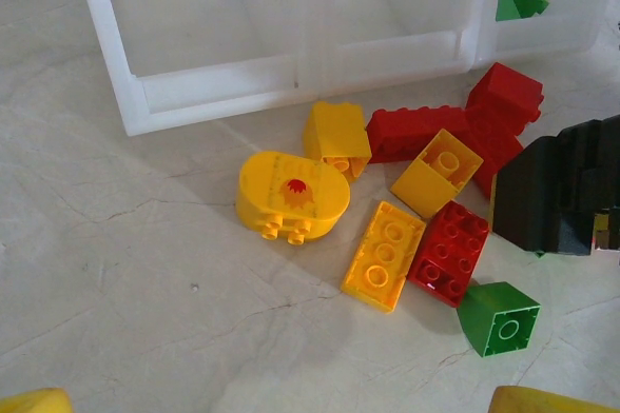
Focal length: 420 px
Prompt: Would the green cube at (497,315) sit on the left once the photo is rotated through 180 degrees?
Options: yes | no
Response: yes

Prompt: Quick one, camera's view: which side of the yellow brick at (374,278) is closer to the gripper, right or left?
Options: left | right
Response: left

